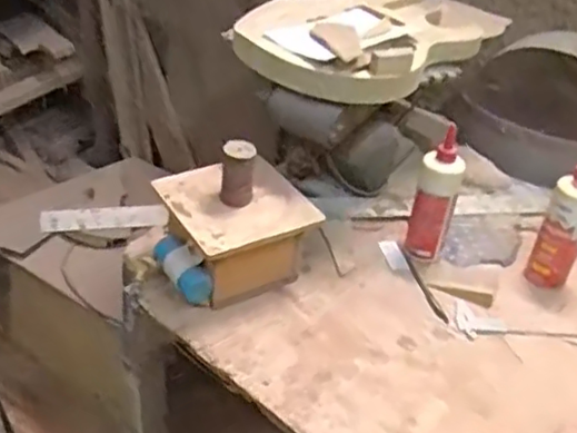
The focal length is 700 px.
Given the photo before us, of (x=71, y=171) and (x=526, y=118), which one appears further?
(x=71, y=171)

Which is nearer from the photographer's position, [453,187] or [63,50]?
[453,187]

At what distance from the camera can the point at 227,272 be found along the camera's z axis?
3.341 ft

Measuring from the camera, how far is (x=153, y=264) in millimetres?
1072

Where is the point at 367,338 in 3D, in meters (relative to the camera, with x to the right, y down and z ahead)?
(0.115, 0.179, 1.029)

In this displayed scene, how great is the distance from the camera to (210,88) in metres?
2.016

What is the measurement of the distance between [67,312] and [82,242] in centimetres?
17.8

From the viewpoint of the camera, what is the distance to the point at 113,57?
2.057m

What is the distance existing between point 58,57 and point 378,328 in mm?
1351

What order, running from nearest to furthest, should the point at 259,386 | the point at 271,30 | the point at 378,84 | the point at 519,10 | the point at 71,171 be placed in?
the point at 259,386
the point at 378,84
the point at 271,30
the point at 519,10
the point at 71,171

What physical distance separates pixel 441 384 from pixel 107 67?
1512 mm

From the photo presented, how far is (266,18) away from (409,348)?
616 millimetres

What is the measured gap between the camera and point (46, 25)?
1.857 m

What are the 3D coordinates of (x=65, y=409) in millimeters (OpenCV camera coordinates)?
(-564, 486, 1716)

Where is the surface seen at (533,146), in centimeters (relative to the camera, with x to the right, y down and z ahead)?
(51.8, -14.9, 152.5)

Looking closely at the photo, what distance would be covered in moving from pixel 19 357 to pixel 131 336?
830 millimetres

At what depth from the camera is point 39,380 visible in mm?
1743

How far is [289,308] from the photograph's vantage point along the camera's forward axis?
1.068m

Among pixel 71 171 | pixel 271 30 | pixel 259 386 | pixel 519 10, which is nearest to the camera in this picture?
pixel 259 386

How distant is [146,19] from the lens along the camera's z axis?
2068 millimetres

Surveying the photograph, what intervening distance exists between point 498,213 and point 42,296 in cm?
108.2

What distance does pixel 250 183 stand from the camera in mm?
1044

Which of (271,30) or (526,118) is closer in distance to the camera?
(271,30)
